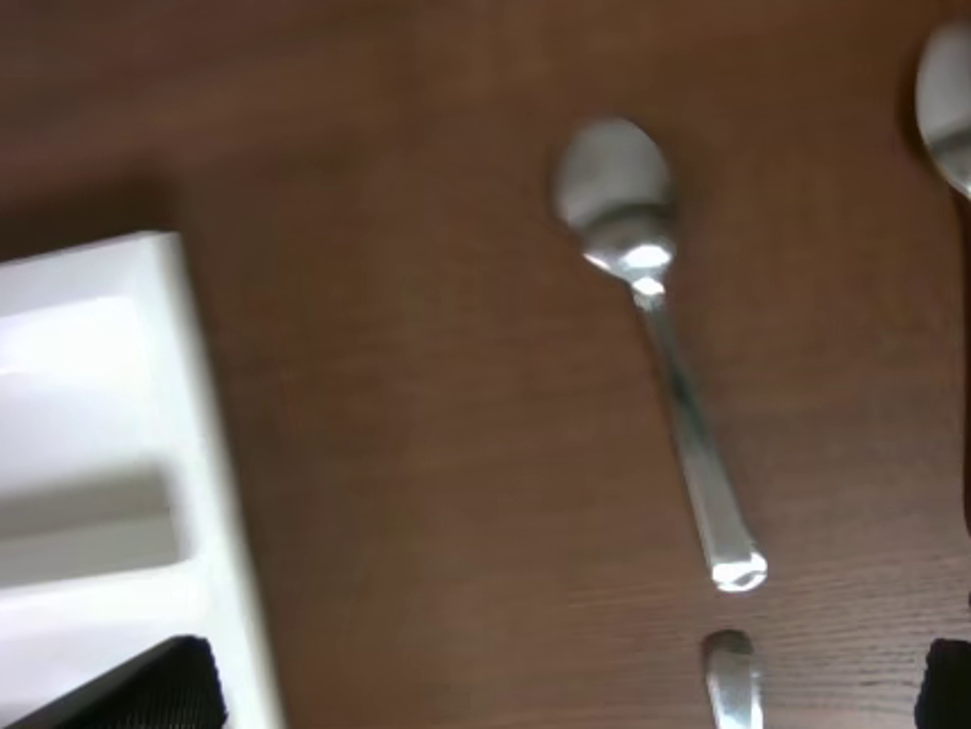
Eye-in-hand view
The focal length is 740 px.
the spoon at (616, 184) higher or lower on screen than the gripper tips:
higher
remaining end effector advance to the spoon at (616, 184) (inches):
8.3
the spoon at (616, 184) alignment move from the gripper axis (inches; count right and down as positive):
0.7, -1.3
